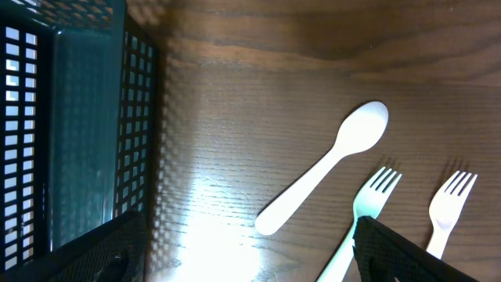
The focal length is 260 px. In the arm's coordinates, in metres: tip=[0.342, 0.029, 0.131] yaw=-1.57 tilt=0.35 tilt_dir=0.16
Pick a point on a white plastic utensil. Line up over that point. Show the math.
White plastic utensil: pixel (449, 199)
Spot straight below the gripper: (257, 164)
Gap right in the image ≈ 0.172 m
Gap up in the image ≈ -0.028 m
Image right, in the arm's axes = (cos(yaw), sin(yaw)) = (cos(-1.57), sin(-1.57)) = (0.001, -1.000)
Image up, in the arm's axes = (-sin(yaw), cos(yaw)) = (1.000, 0.001)
Move = gap right · image right + gap up · image up = 0.172 · (0.001, -1.000) + (-0.028) · (1.000, 0.001) = (-0.028, -0.172) m
Target = tip + move = (0.342, 0.029) + (-0.028, -0.172) = (0.314, -0.143) m
Length of the move = √((-0.028)² + (-0.172)²) = 0.174 m
Lined up to begin with (within 0.02 m)? 0.174 ≥ 0.02, so no
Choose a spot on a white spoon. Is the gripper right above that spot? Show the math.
White spoon: pixel (362, 128)
Spot straight below the gripper: (257, 164)
Gap right in the image ≈ 0.092 m
Gap up in the image ≈ 0.035 m
Image right, in the arm's axes = (cos(yaw), sin(yaw)) = (cos(-1.57), sin(-1.57)) = (0.001, -1.000)
Image up, in the arm's axes = (-sin(yaw), cos(yaw)) = (1.000, 0.001)
Move = gap right · image right + gap up · image up = 0.092 · (0.001, -1.000) + 0.035 · (1.000, 0.001) = (0.035, -0.092) m
Target = tip + move = (0.342, 0.029) + (0.035, -0.092) = (0.377, -0.063) m
Length of the move = √(0.035² + (-0.092)²) = 0.098 m
Lined up (within 0.02 m)? 0.098 ≥ 0.02, so no
